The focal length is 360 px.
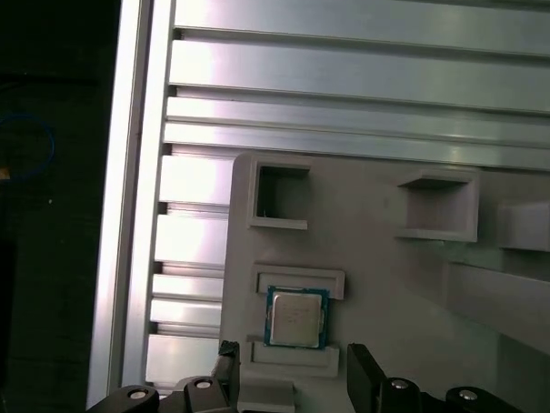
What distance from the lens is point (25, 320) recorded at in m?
1.07

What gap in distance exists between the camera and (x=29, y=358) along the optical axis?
41.83 inches

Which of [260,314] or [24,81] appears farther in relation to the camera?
[24,81]

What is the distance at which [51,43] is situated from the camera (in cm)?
110.7

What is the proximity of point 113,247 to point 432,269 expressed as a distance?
211 mm

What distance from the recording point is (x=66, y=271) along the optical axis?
1.08 metres

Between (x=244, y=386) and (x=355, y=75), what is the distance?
21.7cm

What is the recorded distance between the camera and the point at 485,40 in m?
0.25

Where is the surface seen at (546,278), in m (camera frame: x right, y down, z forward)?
(0.179, 0.048, 0.234)

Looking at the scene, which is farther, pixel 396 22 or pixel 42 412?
pixel 42 412

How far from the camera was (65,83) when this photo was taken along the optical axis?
1099mm

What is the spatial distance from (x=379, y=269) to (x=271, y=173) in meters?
0.09

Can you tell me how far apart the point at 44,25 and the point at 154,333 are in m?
1.25

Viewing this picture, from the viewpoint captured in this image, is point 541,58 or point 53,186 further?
point 53,186

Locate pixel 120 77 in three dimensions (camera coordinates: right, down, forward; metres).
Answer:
(-0.105, -0.088, 0.245)

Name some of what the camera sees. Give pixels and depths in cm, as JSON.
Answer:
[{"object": "cpu", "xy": [297, 317], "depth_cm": 21.7}, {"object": "fixture", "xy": [382, 289], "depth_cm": 23.3}]

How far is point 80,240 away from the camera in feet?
3.56

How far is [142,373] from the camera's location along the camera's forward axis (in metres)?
0.24
